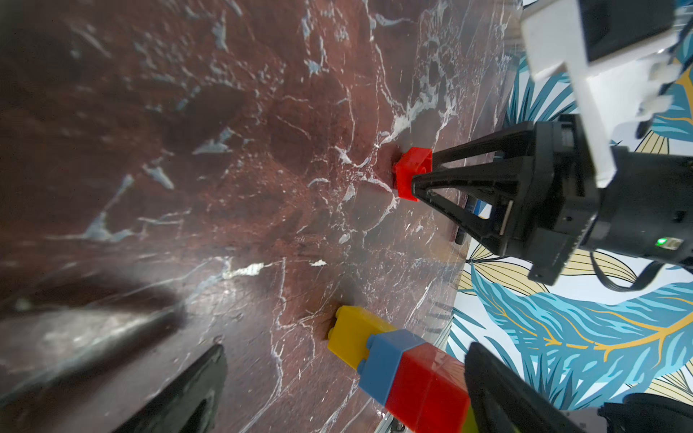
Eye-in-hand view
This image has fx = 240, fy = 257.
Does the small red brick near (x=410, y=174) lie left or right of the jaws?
With the gripper as reference, the small red brick near (x=410, y=174) sits to the right.
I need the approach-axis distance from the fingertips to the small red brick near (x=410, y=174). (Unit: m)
Ignoring sideways offset, the small red brick near (x=410, y=174) is ahead of the fingertips along the approach axis by 0.13 m.
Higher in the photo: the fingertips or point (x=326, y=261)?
In the photo, point (x=326, y=261) appears higher than the fingertips.
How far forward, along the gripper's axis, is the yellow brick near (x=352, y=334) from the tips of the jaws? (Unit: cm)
The gripper's remaining advance to be level with the yellow brick near (x=352, y=334) is 6 cm.
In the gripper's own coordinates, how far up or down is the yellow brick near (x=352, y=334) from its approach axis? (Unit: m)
The gripper's vertical error to the yellow brick near (x=352, y=334), expressed in its own frame, is 0.07 m down.
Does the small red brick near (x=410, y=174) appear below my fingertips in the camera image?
No.
